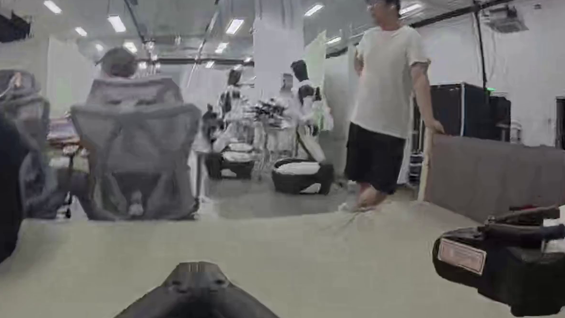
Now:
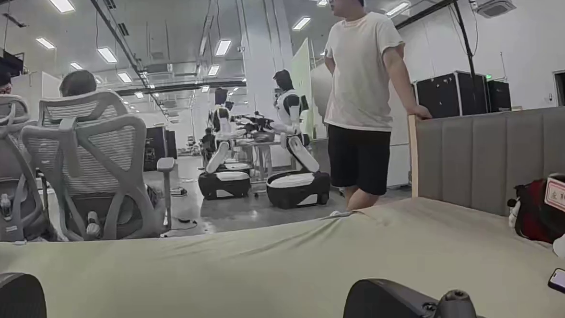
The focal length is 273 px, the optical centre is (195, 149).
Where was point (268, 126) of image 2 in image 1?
[281, 114]
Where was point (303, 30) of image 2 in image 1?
[315, 17]
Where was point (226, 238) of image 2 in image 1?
[263, 225]
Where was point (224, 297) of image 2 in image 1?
[286, 279]
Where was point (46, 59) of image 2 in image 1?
[52, 23]
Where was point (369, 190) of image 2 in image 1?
[378, 188]
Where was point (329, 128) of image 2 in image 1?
[351, 126]
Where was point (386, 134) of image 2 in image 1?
[403, 140]
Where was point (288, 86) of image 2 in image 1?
[304, 76]
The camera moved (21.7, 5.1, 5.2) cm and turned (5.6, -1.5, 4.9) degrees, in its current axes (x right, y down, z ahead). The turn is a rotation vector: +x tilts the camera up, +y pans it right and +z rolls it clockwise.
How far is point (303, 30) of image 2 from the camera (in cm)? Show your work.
Same point in image 1: (315, 17)
Lens distortion: too large to triangulate
Estimated depth ≈ 663.2 cm
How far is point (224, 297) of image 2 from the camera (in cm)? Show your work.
Same point in image 1: (286, 279)
Lens distortion: too large to triangulate
Estimated depth ≈ 53.5 cm
